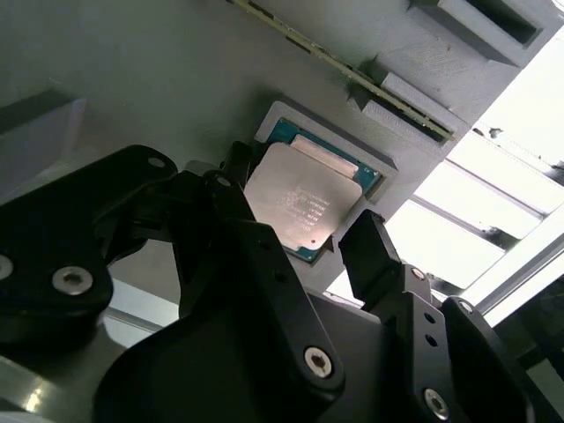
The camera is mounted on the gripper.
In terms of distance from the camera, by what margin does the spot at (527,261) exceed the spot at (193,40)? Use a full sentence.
The spot at (527,261) is farther from the camera than the spot at (193,40) by 5.3 centimeters.
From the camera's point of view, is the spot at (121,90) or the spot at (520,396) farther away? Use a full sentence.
Of the pair the spot at (520,396) and the spot at (121,90), the one farther out is the spot at (121,90).
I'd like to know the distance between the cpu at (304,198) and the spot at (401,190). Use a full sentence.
The cpu at (304,198) and the spot at (401,190) are 4.6 centimeters apart.
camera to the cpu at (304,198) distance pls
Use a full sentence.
The depth of the cpu at (304,198) is 14.4 centimeters.
